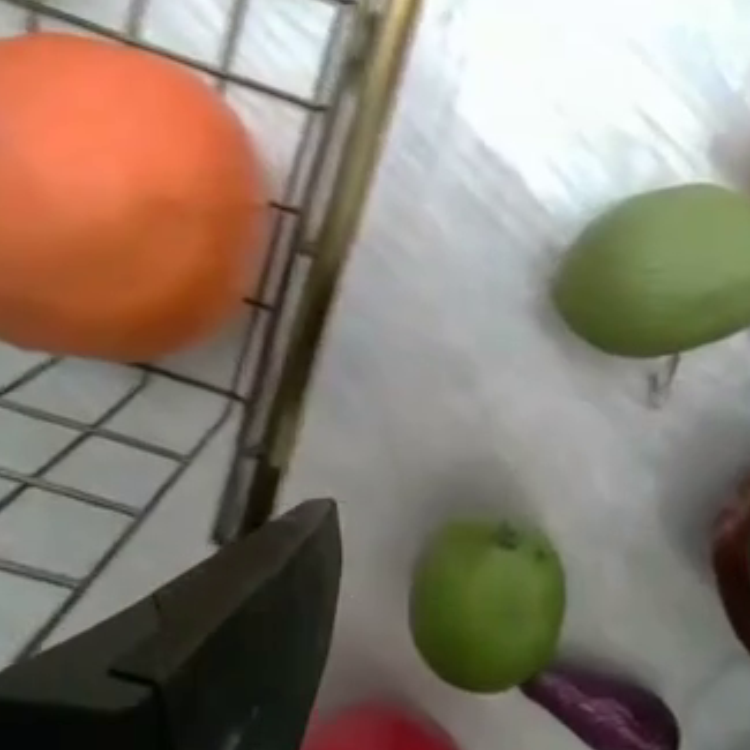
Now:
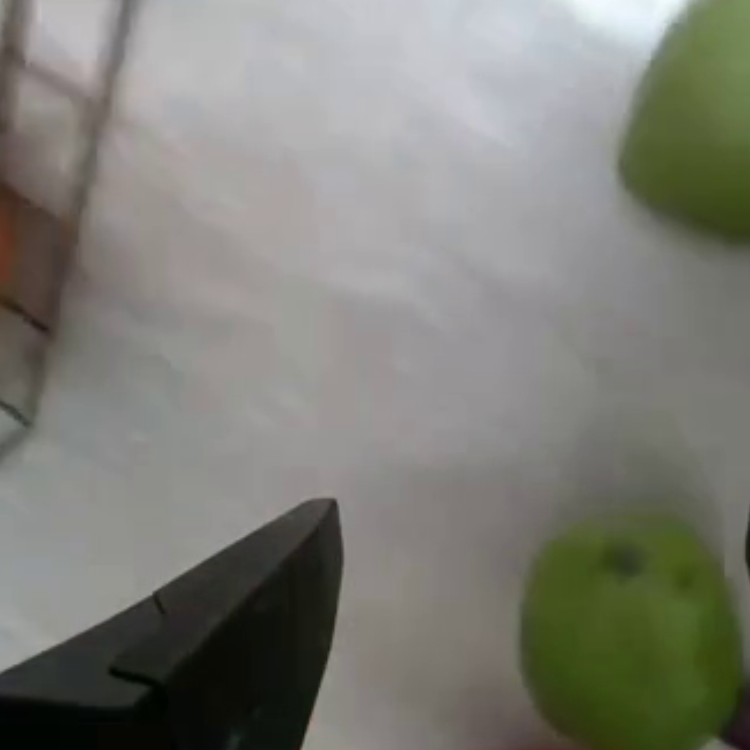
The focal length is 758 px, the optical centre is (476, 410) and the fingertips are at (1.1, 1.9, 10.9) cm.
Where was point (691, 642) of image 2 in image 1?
[538, 601]
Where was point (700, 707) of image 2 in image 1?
[539, 646]
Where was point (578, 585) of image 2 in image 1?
[475, 550]
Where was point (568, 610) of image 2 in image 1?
[464, 567]
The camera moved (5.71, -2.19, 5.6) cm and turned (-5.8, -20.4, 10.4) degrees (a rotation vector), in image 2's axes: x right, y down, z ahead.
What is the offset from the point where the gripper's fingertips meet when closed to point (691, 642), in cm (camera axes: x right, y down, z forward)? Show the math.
Same point in image 1: (538, 601)
Lens distortion: small
With the camera's turn undone = (538, 601) rotated by (5.8, 20.4, -10.4) degrees = (856, 495)
Parallax in x = 856 - 691 = 165 px
Pixels from centre = 856 - 476 = 380 px
Depth = (focal length * move right - pixels from centre * move ahead) / parallax = (758 * 5.71 - 380 * 5.6) / 165 = (4328.18 - 2128) / 165 = 2200.18 / 165 = 13.3 cm
Right of the camera = (x - centre x) * depth / focal length = (691 - 476) * 13.3 / 758 = 3.8 cm
Down from the camera = (y - centre y) * depth / focal length = (642 - 410) * 13.3 / 758 = 4.1 cm
From the fingertips = (right, down, depth) - fingertips = (3.8, 4.1, 13.3) - (1.1, 1.9, 10.9) = (2.7, 2.2, 2.4) cm
Between the fingers? no
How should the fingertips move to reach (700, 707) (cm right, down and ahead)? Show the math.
Same point in image 1: (539, 646)
Lens distortion: small
With the camera's turn undone = (539, 646) rotated by (5.8, 20.4, -10.4) degrees = (865, 542)
Parallax in x = 865 - 700 = 165 px
Pixels from centre = 865 - 476 = 389 px
Depth = (focal length * move right - pixels from centre * move ahead) / parallax = (758 * 5.71 - 389 * 5.6) / 165 = (4328.18 - 2178.4) / 165 = 2149.78 / 165 = 13.0 cm
Right of the camera = (x - centre x) * depth / focal length = (700 - 476) * 13.0 / 758 = 3.8 cm
Down from the camera = (y - centre y) * depth / focal length = (707 - 410) * 13.0 / 758 = 5.1 cm
From the fingertips = (right, down, depth) - fingertips = (3.8, 5.1, 13.0) - (1.1, 1.9, 10.9) = (2.7, 3.2, 2.1) cm
Between the fingers? no
